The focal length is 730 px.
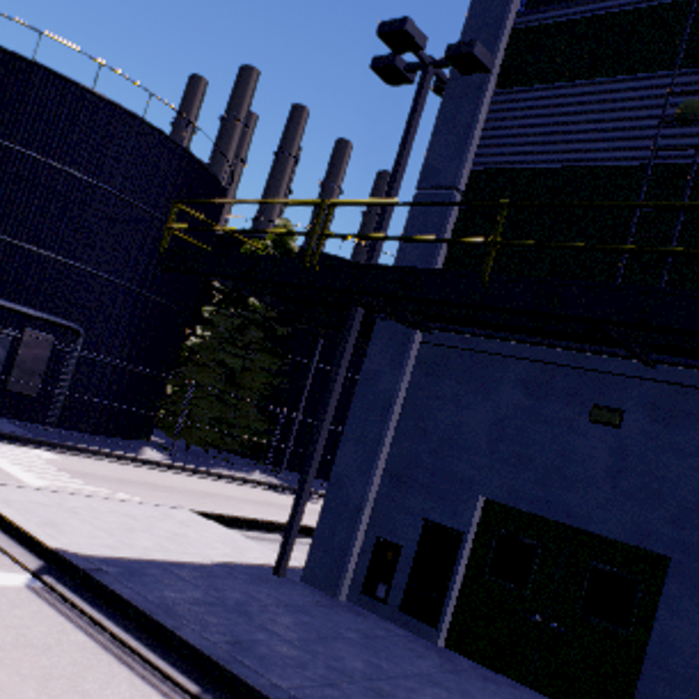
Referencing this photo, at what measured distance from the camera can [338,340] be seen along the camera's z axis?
16756 mm

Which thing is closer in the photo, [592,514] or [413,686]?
[413,686]

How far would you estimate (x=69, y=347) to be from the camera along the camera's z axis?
2618cm

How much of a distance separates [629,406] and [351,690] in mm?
5402

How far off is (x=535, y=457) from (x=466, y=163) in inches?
215

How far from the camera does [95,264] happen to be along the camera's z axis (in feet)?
93.0

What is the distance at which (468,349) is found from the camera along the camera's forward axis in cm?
1218

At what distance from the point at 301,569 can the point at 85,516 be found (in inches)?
161

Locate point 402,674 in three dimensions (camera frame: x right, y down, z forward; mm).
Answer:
(688, 4198, 9134)

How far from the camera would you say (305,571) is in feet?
42.2

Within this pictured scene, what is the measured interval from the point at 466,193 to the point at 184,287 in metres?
22.2

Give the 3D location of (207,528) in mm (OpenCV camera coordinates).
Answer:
(-2996, 3847, 15494)

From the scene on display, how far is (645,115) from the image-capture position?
11.3 meters

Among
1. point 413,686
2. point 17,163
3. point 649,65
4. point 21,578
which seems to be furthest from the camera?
point 17,163

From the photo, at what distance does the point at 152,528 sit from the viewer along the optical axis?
13.9m

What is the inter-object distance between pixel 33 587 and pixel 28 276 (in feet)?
64.5

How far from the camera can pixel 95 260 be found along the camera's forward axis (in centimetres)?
2833

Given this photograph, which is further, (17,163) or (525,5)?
(17,163)

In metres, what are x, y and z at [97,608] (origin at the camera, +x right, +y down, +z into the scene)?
(-3.13, 3.26, 9.07)

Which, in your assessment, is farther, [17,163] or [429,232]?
[17,163]

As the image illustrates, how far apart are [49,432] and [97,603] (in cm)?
1841

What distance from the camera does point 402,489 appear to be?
1229cm

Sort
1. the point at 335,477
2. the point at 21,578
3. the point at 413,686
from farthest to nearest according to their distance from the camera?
the point at 335,477 → the point at 21,578 → the point at 413,686
